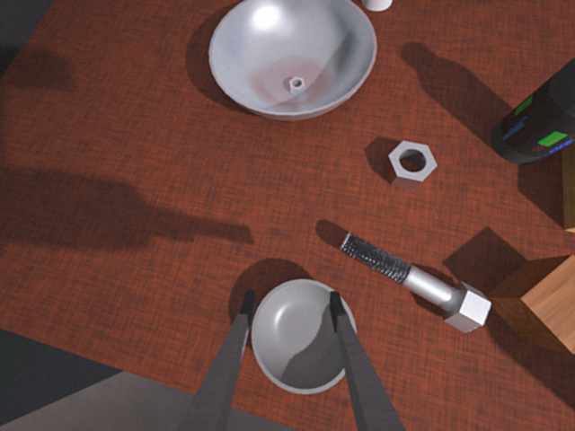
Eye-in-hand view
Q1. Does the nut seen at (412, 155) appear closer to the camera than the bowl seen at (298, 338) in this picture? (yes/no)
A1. No

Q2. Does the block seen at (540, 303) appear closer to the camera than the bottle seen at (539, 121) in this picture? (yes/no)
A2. Yes

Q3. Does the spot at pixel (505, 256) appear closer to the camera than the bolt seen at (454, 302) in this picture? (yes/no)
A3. No

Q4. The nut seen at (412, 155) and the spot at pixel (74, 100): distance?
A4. ~39.8 centimeters

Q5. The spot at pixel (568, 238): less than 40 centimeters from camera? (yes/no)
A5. Yes

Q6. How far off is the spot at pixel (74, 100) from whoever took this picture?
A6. ~30.9 centimeters

